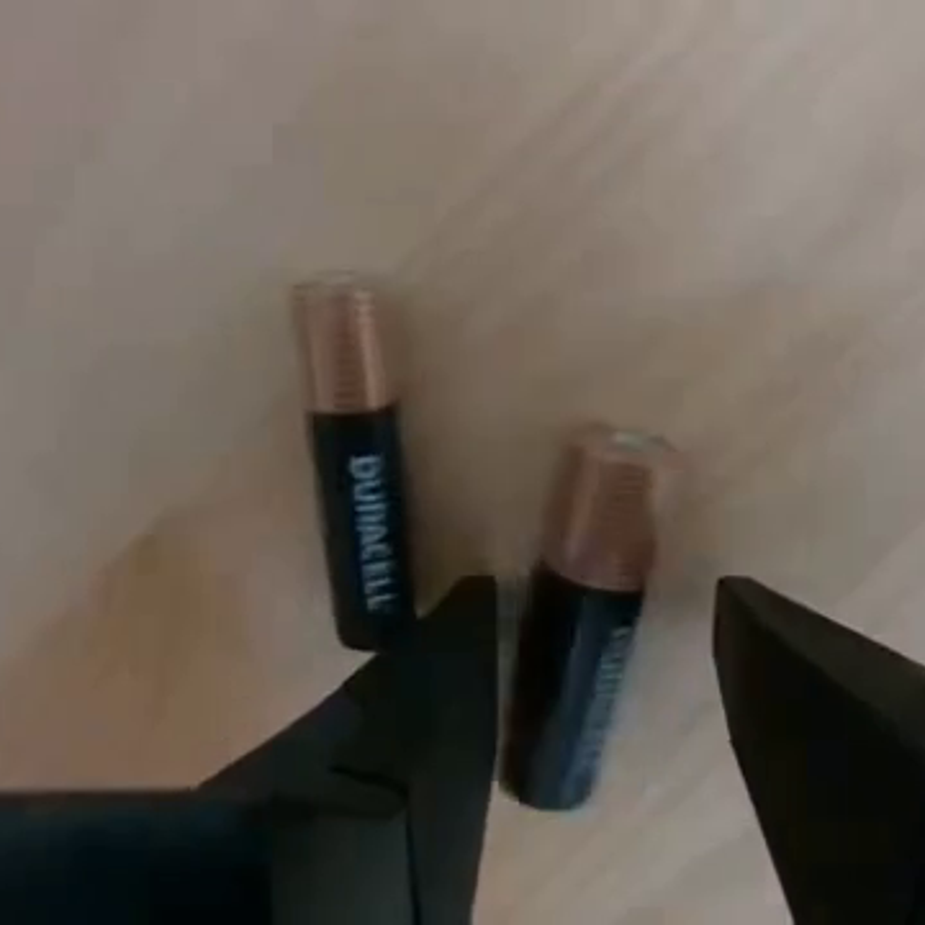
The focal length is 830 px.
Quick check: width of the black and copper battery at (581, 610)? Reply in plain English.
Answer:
The black and copper battery at (581, 610) has a width of 0.5 inches.
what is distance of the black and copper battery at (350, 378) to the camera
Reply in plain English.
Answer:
Measured from the camera, the black and copper battery at (350, 378) is 3.5 inches away.
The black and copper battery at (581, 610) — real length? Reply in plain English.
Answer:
Lengthwise, the black and copper battery at (581, 610) comes in at around 2.0 inches.
